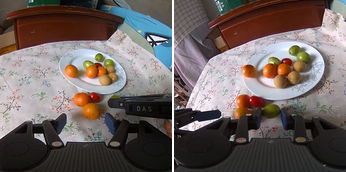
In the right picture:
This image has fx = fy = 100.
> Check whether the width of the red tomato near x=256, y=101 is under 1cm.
no
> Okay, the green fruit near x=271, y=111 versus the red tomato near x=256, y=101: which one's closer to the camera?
the green fruit
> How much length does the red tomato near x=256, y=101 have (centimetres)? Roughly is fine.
3cm or so.
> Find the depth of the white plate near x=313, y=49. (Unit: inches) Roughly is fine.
Around 10in.
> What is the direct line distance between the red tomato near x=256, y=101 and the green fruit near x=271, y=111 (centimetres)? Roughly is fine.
Estimated: 6cm.
